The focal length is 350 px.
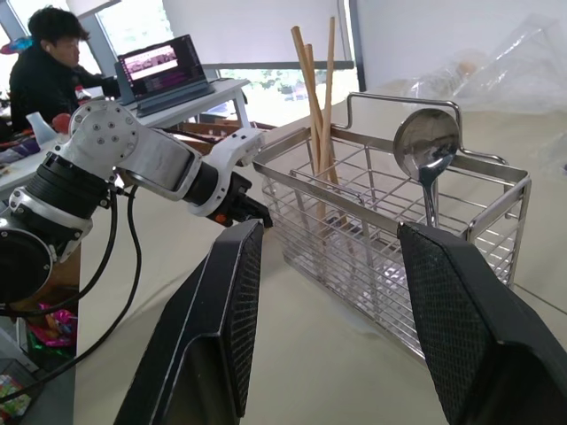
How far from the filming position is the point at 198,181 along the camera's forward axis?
0.345 meters

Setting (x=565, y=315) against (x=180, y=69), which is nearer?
(x=565, y=315)

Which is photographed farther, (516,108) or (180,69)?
(180,69)

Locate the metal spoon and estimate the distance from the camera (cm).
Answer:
(425,146), 24.0 cm

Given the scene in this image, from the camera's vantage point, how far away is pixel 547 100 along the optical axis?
506 millimetres

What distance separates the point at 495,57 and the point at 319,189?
469 mm

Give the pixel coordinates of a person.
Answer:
(40, 66)

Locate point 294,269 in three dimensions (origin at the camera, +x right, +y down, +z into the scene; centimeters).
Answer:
(1.7, 6.4, 38.8)

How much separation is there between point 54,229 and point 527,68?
0.636 m

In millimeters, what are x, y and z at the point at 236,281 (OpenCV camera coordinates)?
(-8, 13, 68)

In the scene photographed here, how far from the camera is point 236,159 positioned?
1.240 ft

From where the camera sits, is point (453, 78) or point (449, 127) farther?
point (453, 78)

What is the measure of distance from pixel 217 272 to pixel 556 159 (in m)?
0.557

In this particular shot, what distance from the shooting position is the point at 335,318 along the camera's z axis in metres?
0.322

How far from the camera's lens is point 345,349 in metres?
0.293

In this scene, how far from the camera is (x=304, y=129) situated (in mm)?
339

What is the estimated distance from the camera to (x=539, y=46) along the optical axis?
1.619 ft

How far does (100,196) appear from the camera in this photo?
1.009ft

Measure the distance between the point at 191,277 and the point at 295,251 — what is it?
0.312 metres
